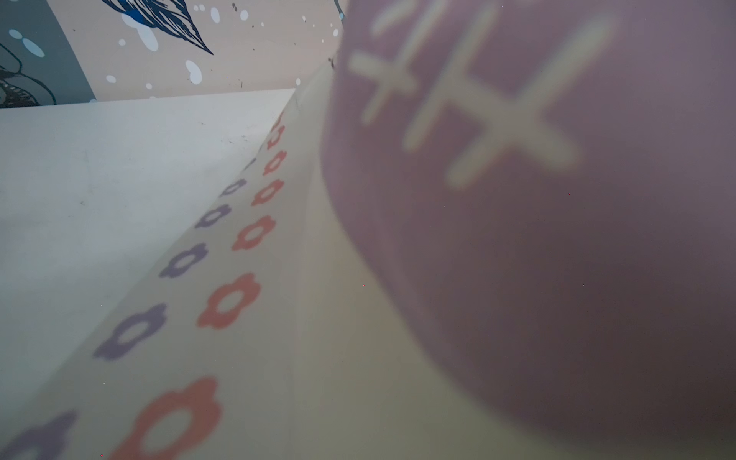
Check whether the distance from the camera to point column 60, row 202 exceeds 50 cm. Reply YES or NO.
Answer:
NO.
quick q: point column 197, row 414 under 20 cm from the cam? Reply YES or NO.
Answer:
YES.
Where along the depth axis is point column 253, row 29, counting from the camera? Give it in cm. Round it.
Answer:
38
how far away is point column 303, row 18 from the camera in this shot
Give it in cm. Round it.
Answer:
42
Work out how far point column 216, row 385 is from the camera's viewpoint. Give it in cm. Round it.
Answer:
7
